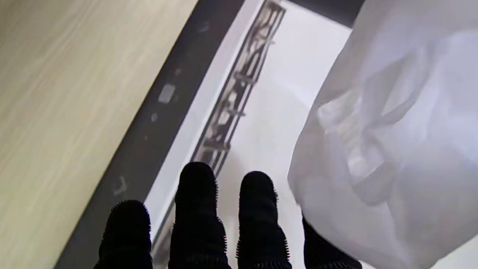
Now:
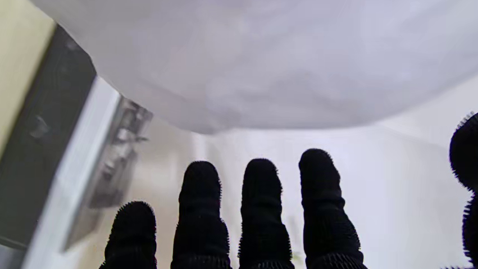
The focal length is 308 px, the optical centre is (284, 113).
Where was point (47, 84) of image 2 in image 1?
[132, 149]
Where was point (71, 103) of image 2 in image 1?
[149, 166]
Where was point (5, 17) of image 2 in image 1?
[114, 97]
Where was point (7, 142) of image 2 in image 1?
[94, 198]
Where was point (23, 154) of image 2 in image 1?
[105, 209]
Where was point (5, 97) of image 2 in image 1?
[101, 159]
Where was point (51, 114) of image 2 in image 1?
[132, 175]
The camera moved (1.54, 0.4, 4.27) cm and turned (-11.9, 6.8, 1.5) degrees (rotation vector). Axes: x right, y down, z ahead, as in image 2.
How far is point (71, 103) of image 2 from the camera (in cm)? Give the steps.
In image 1: (149, 166)
Lens distortion: small
With the camera's turn undone = (149, 166) rotated by (11.9, -6.8, -1.5) degrees = (106, 107)
Parallax in x = 106 - 71 = 35 px
Pixels from centre = 106 - 284 = -178 px
Depth = (focal length * move right - pixels from centre * move ahead) / parallax = (308 * 1.54 - (-178) * 4.27) / 35 = (474.32 - (-760.06)) / 35 = 1234.38 / 35 = 35.3 cm
